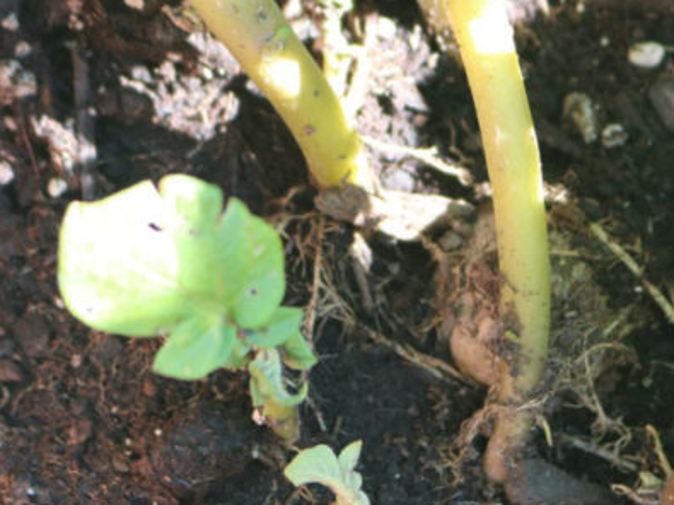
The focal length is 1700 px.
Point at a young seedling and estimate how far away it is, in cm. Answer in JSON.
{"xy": [188, 287], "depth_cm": 30.5}
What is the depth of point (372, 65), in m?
0.426
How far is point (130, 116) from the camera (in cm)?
40.6
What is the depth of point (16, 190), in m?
0.404
